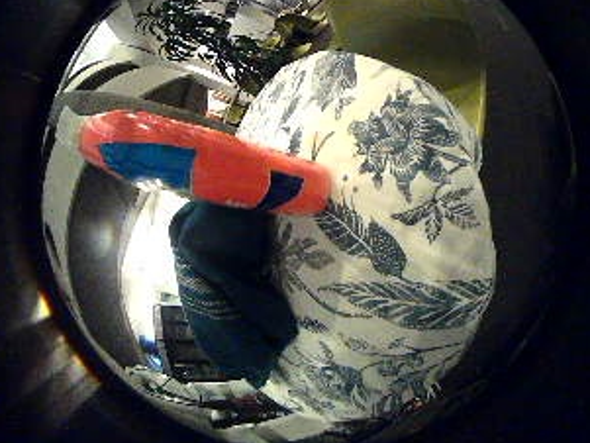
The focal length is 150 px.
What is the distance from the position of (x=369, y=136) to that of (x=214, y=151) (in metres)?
0.102

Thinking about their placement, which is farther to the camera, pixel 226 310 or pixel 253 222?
pixel 253 222

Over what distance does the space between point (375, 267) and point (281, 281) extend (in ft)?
0.390

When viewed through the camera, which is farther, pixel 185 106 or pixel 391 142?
pixel 185 106

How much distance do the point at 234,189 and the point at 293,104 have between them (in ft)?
0.632

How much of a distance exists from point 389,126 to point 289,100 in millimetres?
193

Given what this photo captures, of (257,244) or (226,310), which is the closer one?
(226,310)

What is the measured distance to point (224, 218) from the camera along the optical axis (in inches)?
6.04

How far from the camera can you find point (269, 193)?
82mm

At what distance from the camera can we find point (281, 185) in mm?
82

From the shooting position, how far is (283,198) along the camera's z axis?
9.1 cm

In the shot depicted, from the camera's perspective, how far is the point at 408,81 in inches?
2.19

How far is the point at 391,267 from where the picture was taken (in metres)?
0.079

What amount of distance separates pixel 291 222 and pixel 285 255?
0.130ft

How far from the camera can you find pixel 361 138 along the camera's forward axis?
0.306ft

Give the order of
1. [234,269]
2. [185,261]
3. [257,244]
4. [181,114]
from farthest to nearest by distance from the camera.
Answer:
[181,114]
[257,244]
[234,269]
[185,261]

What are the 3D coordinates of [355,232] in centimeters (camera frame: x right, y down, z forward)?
(4.2, 0.9, 10.0)

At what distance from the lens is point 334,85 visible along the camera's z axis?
0.113 m

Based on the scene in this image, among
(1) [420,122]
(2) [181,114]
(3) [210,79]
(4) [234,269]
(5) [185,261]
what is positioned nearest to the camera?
(1) [420,122]

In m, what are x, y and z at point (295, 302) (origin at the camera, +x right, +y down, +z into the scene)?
(-0.001, 0.088, 0.154)

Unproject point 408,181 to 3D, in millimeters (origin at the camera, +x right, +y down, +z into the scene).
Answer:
(66, -20, 69)

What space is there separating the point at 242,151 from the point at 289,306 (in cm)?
16.2

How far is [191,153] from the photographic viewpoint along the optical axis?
5.3 cm
